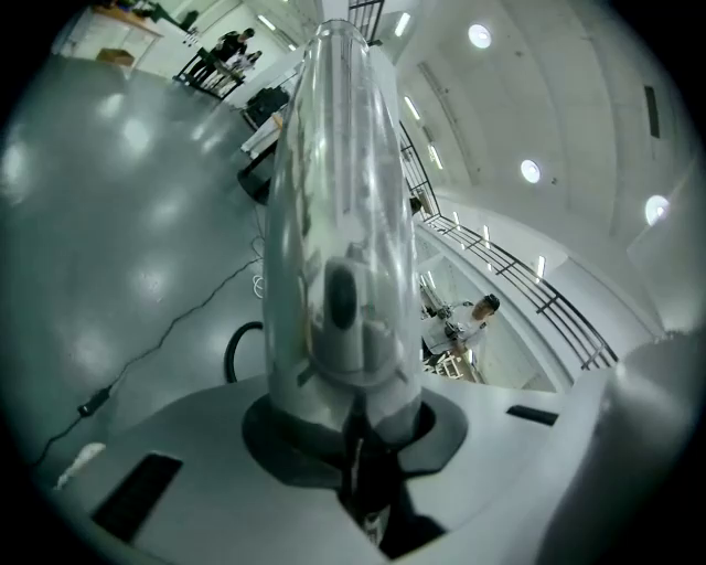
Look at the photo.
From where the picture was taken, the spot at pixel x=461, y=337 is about 1418 mm away.
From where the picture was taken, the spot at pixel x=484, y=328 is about 1381 mm away.
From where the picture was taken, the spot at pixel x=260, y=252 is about 1408 mm away.
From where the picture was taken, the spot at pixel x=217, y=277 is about 905 mm away.
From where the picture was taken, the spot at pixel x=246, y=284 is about 1108 mm away.
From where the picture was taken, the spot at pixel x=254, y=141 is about 1693 mm away.
